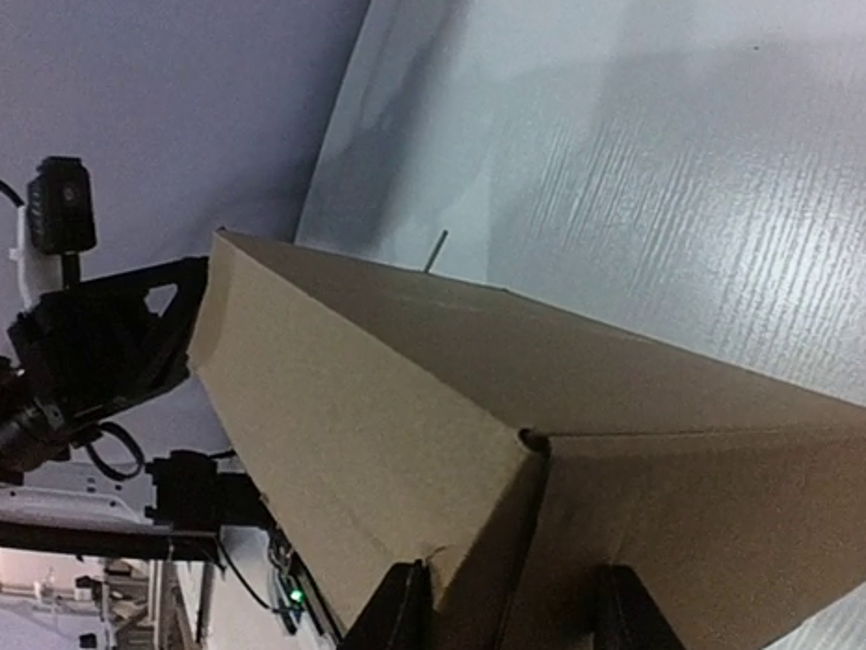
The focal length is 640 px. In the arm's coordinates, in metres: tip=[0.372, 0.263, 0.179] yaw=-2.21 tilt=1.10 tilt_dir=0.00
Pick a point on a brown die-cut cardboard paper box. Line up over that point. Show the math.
Brown die-cut cardboard paper box: pixel (511, 442)
Where the gripper would land: (515, 590)
Gap right in the image ≈ 0.011 m
Gap up in the image ≈ 0.023 m
Image right, in the arm's axes = (cos(yaw), sin(yaw)) = (cos(-2.21), sin(-2.21)) = (-0.597, -0.803)
Image up, in the arm's axes = (-sin(yaw), cos(yaw)) = (0.803, -0.597)
Move = gap right × image right + gap up × image up = 0.011 × (-0.597, -0.803) + 0.023 × (0.803, -0.597) = (0.012, -0.023) m
New position = tip + move = (0.372, 0.263) + (0.012, -0.023) = (0.384, 0.240) m
Length of the move = √(0.012² + (-0.023)²) = 0.026 m
Lined up before the move (within 0.02 m)? 0.026 ≥ 0.02, so no
